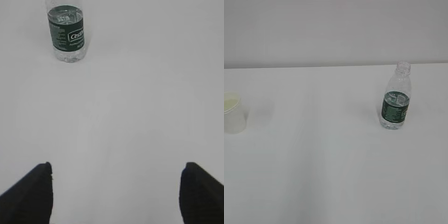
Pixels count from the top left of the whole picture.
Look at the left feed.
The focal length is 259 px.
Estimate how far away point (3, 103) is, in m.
0.42
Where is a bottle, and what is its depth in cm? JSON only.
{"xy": [66, 33], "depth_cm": 43.7}
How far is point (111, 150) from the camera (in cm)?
37.9
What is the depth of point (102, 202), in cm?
33.2
